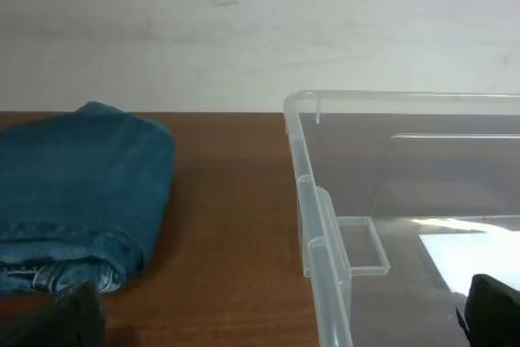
Q1. To withdraw sideways from the blue cloth at 38,215, should the gripper move to the left or to the right?
A1. Right

Q2. Compared with the blue cloth at 38,215, is the container at 460,185 on the right or the left in the picture?
A2. Right

